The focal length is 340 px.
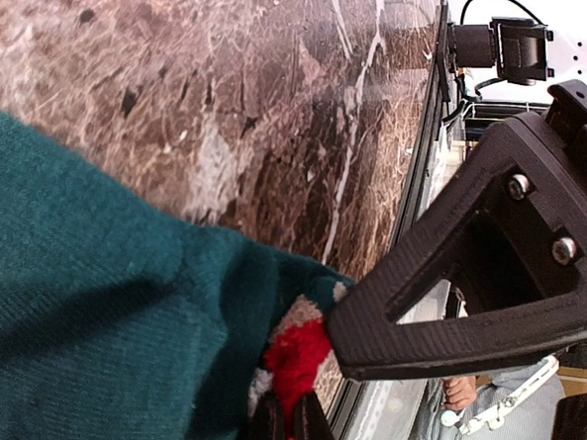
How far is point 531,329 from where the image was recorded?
62 millimetres

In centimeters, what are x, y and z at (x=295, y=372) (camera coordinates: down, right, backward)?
(3.9, 0.1, -8.1)

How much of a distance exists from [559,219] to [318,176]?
0.077 metres

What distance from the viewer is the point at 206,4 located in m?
0.063

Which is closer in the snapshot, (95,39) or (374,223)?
(95,39)

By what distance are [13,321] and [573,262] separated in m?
0.115

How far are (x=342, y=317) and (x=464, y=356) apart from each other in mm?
32

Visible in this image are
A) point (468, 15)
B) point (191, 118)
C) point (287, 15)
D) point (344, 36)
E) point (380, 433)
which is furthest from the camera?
point (468, 15)

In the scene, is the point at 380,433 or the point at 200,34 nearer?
the point at 200,34

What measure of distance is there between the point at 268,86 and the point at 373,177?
92 millimetres

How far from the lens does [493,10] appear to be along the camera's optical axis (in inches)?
19.93

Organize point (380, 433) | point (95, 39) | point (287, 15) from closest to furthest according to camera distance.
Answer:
point (95, 39) → point (287, 15) → point (380, 433)

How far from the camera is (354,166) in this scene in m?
0.142

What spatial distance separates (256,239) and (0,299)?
6.4 cm

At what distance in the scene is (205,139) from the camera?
69 millimetres

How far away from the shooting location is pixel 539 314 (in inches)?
2.46

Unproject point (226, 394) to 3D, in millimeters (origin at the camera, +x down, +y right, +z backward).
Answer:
(41, -16, -73)

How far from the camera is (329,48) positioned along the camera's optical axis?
0.373 ft

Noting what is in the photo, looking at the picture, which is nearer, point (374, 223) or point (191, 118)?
point (191, 118)

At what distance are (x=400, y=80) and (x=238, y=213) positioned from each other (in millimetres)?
170

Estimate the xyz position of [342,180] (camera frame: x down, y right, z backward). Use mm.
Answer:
(-16, 19, -132)

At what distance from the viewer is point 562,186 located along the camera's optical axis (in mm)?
70

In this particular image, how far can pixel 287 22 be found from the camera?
9.0 cm
